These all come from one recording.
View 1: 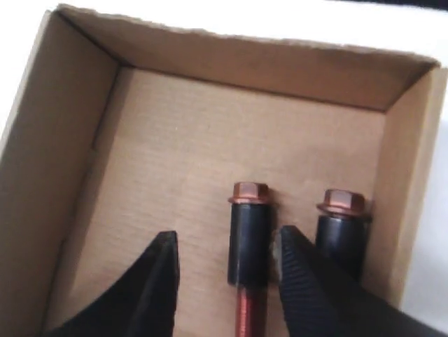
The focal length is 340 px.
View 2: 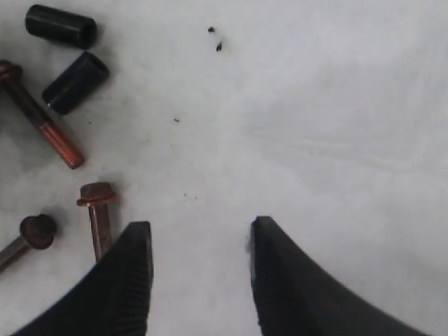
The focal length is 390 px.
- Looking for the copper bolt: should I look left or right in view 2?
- left
